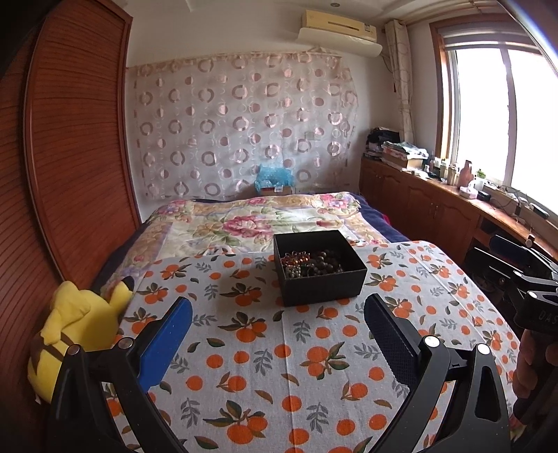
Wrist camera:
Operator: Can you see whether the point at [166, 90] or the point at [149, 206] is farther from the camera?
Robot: point at [149, 206]
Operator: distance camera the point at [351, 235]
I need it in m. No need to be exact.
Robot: 1.07
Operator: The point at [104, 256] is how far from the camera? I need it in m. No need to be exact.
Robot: 0.77
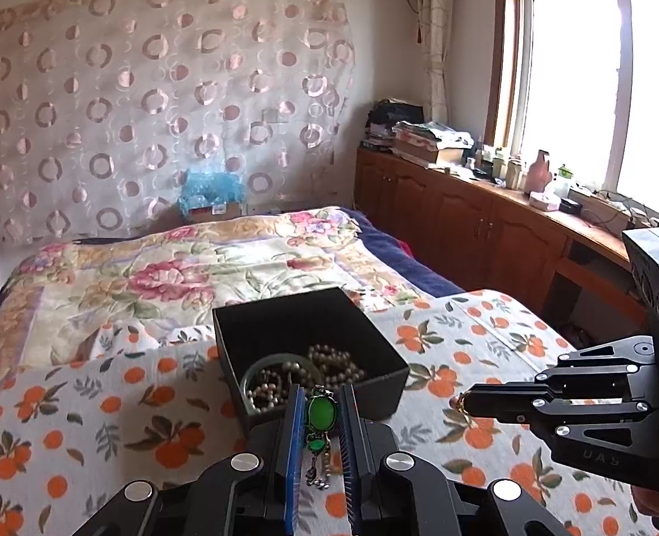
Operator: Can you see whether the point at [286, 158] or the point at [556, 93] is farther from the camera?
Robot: point at [286, 158]
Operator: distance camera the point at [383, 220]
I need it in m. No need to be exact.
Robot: 2.16
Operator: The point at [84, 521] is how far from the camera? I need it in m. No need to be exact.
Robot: 0.15
